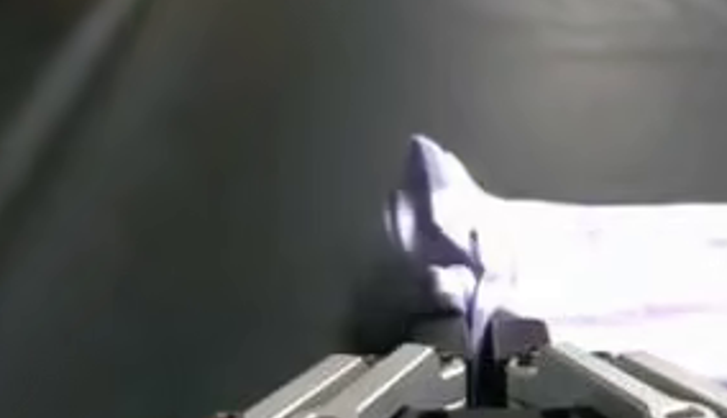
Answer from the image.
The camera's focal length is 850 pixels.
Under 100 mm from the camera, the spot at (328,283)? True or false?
False.
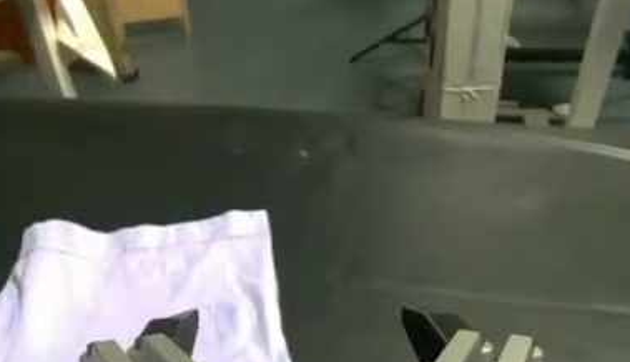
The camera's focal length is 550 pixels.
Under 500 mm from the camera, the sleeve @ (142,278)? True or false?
True.
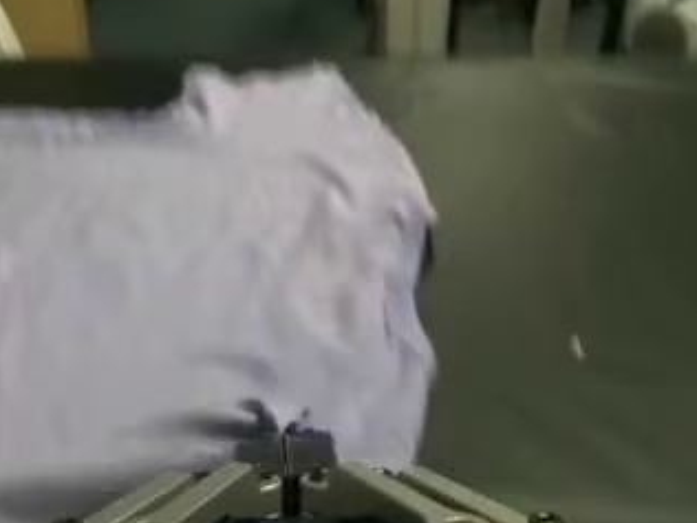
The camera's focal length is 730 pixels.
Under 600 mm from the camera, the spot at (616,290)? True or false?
True.
